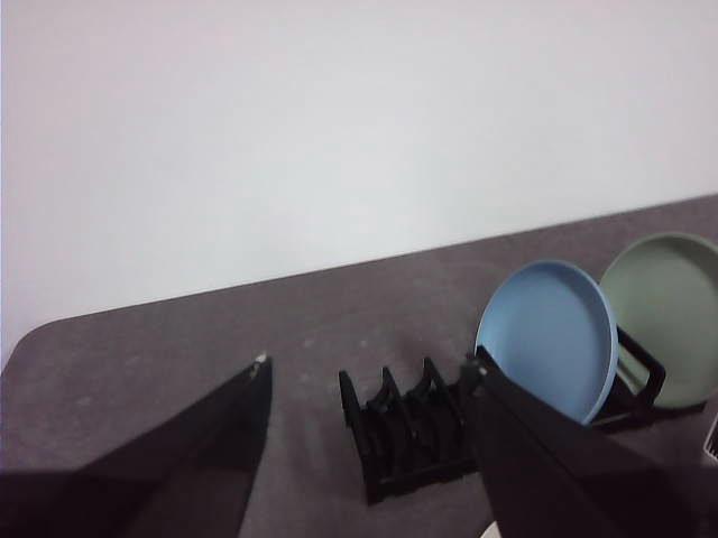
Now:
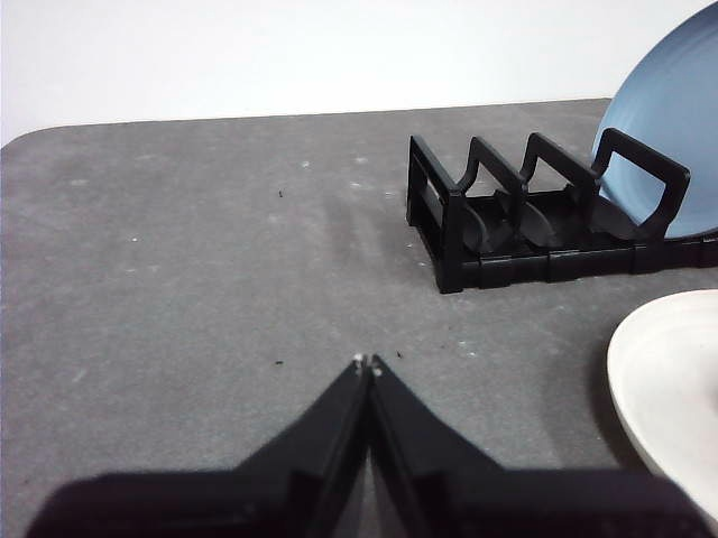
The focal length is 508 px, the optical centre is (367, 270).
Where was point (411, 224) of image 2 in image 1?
[347, 425]
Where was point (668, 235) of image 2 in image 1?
hidden
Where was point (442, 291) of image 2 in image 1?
[369, 504]
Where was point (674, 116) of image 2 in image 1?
[526, 330]
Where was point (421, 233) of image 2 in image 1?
[354, 437]
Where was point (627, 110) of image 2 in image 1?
[495, 323]
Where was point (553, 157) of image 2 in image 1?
[439, 385]
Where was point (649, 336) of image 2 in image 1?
out of view
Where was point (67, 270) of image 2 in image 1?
hidden
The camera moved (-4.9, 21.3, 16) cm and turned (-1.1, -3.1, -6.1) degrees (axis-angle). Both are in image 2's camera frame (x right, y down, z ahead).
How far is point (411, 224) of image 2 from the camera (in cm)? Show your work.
In image 1: (347, 425)
Lens distortion: small
Without the rotation = (347, 425) rotated by (1.1, 3.1, 6.1) degrees = (359, 413)
Disparity in y = 413 − 224 = 189 px
Pixels from centre = 413 − 270 = 143 px
Depth = (focal length × move down − pixels from centre × move ahead) ÷ disparity = (508 × 21.3 − 143 × 16) ÷ 189 = (10820.4 − 2288) ÷ 189 = 8532.4 ÷ 189 = 45.1 cm
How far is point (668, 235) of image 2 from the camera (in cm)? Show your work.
In image 1: hidden, so can't triangulate
Depth by eye ≈ 37.4 cm
